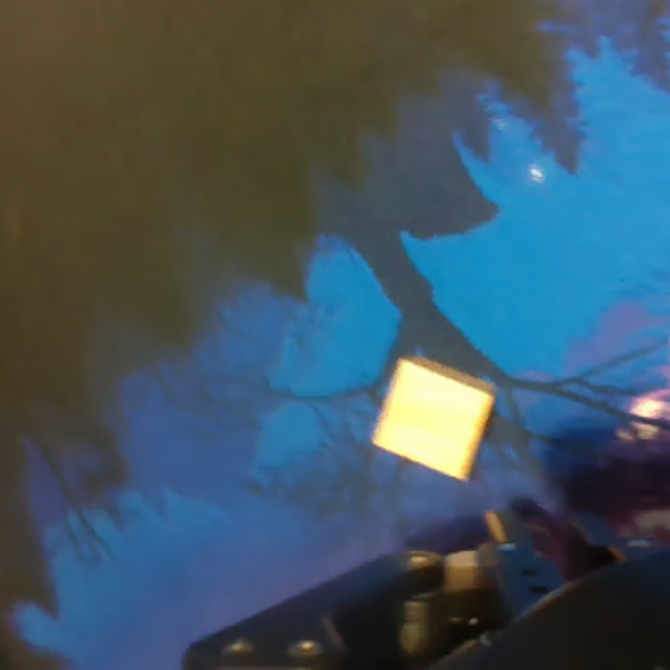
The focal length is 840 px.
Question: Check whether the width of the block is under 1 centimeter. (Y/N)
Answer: N

